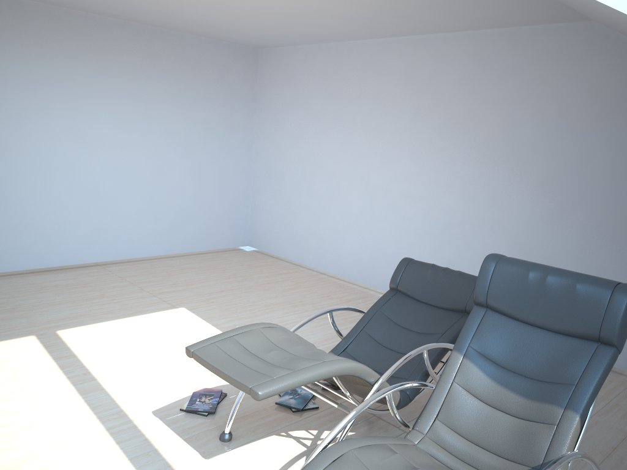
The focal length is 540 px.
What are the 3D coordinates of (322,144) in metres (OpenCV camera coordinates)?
(0.12, -1.17, 7.01)

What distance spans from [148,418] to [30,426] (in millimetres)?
659

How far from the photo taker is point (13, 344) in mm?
4270

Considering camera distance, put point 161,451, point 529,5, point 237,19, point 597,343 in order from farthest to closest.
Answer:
point 237,19 > point 529,5 > point 161,451 > point 597,343

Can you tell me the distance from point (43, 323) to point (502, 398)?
12.8 feet

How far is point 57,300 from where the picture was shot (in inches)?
211

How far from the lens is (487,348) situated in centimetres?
273

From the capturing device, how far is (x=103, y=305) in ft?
17.5

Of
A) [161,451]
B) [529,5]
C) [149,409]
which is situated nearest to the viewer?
[161,451]

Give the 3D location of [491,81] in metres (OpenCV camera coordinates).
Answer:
(1.74, -1.50, 5.30)

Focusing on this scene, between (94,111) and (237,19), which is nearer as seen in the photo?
(237,19)

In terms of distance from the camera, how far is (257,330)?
3029 mm

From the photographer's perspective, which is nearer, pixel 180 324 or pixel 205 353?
pixel 205 353

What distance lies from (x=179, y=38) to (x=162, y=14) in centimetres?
104

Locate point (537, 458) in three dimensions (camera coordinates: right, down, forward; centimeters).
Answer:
(96, 96, 233)

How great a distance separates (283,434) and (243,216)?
5134 mm

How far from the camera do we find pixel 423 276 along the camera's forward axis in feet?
12.7

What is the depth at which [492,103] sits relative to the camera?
5307mm

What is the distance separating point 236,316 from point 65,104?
3146 millimetres

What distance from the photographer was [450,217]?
5730mm

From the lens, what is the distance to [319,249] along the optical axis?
718 cm

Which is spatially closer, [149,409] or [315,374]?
[315,374]

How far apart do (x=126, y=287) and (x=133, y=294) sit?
0.28 m
